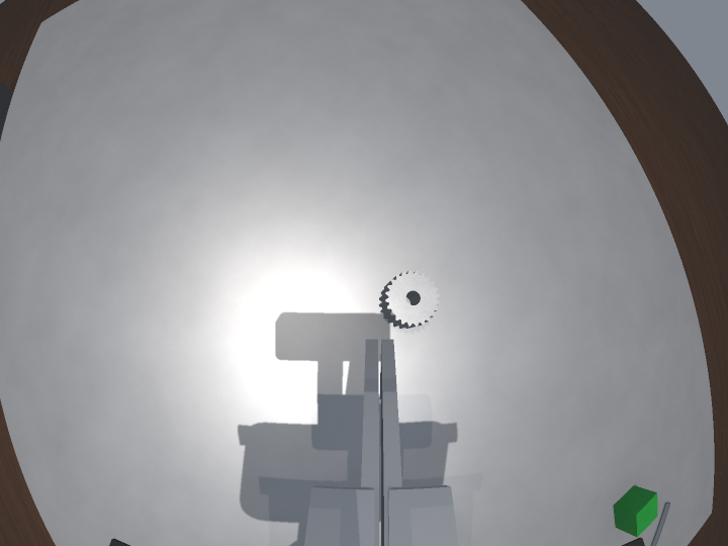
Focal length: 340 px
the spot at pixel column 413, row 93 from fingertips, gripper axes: 0.031 metres right, 0.087 metres up, 0.213 metres forward
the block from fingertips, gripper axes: 0.231 metres right, 0.178 metres down, 0.036 metres back
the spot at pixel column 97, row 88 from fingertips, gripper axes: 0.272 metres left, 0.129 metres up, 0.192 metres forward
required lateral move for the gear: right
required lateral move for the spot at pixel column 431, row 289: right
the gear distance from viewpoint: 0.199 metres
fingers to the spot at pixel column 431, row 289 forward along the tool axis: 0.079 metres
